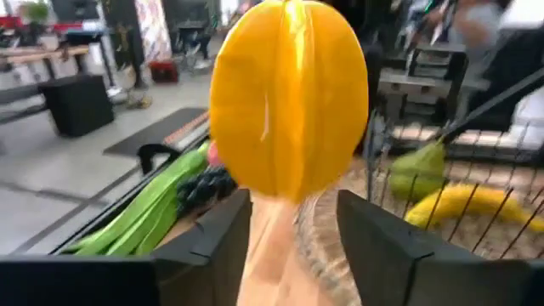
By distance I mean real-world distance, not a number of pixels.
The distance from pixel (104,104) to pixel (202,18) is 2818 millimeters.
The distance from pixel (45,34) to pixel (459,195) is 4128 millimeters.
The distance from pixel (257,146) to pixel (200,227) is 50 millimeters.
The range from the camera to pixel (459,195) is 372 millimeters.
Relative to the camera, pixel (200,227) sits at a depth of 71 millimeters.
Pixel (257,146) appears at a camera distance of 114 millimeters.
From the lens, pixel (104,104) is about 3130 millimeters away.
